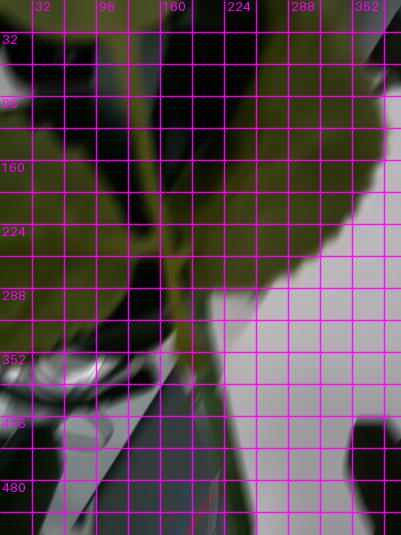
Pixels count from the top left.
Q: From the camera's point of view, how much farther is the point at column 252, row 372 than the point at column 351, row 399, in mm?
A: Along the depth axis, the point at column 252, row 372 lies beyond the point at column 351, row 399 by 179 mm.
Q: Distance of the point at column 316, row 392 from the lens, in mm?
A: The z-distance from the camera to the point at column 316, row 392 is 411 mm.
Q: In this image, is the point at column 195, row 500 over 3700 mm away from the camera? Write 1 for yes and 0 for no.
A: 0
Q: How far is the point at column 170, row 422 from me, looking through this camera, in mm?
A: Relative to the camera, the point at column 170, row 422 sits at a depth of 2277 mm.
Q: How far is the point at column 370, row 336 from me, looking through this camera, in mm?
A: The point at column 370, row 336 appears at a camera distance of 388 mm.
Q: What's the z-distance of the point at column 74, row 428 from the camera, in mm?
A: In camera coordinates, the point at column 74, row 428 has a depth of 2510 mm.
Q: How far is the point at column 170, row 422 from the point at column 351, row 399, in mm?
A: Between the point at column 170, row 422 and the point at column 351, row 399, the distance is 2153 mm.
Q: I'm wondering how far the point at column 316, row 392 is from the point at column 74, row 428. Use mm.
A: The distance from the point at column 74, row 428 to the point at column 316, row 392 is 2599 mm.
